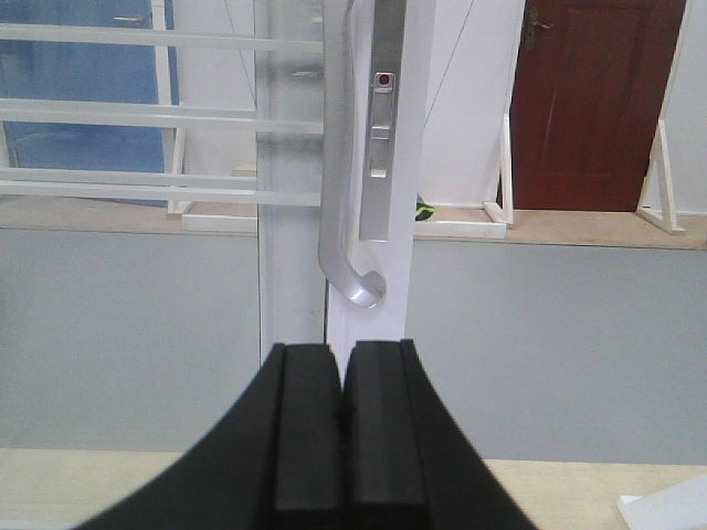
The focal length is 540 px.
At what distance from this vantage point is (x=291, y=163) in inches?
18.78

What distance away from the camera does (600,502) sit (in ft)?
4.02

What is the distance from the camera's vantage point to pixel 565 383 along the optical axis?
1.69 meters

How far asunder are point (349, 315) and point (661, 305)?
6.881 ft

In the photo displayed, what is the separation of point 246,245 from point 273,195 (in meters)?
0.06

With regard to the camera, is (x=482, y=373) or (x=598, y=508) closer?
(x=598, y=508)

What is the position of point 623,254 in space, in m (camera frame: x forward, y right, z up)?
(2.685, 1.364, -0.064)

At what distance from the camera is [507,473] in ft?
4.26

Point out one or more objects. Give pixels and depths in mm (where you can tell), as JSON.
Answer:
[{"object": "lock plate", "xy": [379, 133], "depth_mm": 475}, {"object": "brown door", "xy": [590, 99]}, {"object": "handle", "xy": [334, 165], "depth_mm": 469}]

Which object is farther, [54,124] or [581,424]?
[581,424]

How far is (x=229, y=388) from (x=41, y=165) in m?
0.29

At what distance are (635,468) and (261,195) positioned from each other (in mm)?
1275

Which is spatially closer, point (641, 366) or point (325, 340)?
point (325, 340)

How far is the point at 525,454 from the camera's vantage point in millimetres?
1395

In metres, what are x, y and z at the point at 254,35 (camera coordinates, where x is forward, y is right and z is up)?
(0.448, -0.070, 0.167)

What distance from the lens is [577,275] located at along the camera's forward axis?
8.026 ft

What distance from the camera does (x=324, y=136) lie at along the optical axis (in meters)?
0.45

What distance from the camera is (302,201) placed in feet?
1.59
